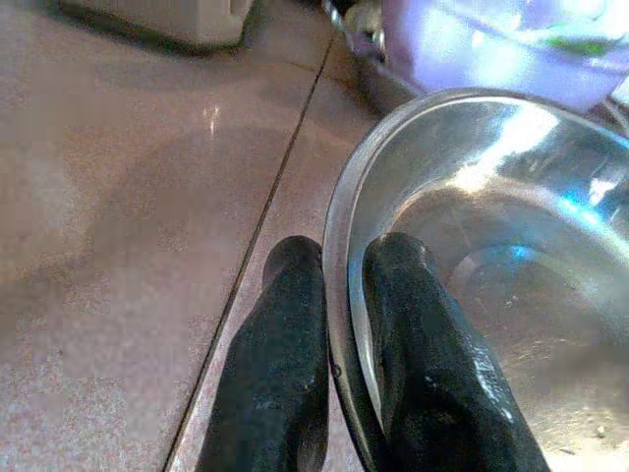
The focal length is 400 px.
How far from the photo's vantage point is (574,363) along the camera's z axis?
5.17 inches

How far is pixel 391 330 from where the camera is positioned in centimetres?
6.7

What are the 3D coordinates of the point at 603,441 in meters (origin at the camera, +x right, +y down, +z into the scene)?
(0.084, 0.060, 0.114)

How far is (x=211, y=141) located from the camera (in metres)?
0.176

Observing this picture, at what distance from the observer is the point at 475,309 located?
0.139 m

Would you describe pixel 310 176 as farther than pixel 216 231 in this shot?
Yes

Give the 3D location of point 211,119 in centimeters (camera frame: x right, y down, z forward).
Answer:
(-4.8, -5.5, 18.6)

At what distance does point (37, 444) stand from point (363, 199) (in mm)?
100

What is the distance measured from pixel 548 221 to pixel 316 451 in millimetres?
149

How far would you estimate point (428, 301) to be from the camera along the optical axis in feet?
0.227

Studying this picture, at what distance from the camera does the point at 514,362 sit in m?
0.128

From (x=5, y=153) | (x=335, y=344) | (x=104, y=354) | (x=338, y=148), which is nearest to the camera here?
(x=335, y=344)

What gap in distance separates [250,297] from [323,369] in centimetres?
7.2

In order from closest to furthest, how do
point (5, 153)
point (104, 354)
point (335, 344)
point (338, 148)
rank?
point (335, 344)
point (104, 354)
point (5, 153)
point (338, 148)

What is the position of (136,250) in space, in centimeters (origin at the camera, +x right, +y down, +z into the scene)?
(-5.8, 0.5, 12.9)

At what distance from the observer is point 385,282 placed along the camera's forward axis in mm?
77

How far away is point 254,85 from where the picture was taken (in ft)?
0.705

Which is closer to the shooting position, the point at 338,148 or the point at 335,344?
the point at 335,344

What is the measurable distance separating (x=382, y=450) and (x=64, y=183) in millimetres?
136

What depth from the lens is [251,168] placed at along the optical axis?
0.170m

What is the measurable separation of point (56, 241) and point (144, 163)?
0.152 feet

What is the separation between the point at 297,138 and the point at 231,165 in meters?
0.041

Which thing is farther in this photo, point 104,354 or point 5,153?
point 5,153
